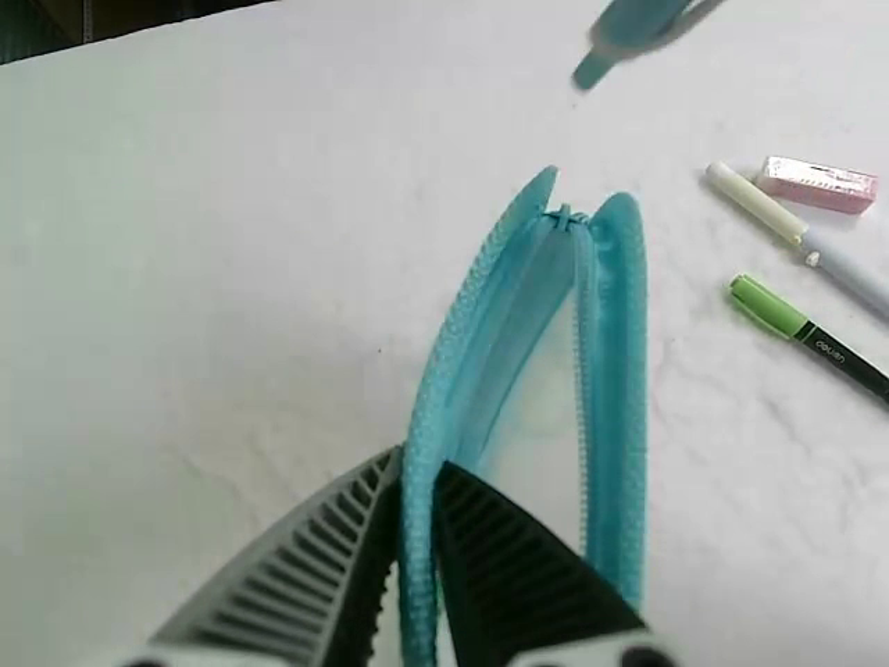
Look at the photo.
### What distance is the pink eraser from the camera at (cm)? No need to be exact.
35

### How far is the pink eraser at (817, 184) located from the green pen at (778, 317) (cm)? No need to be exact.
8

### For the pink eraser, is its width over 1.1 cm? Yes or no?
Yes

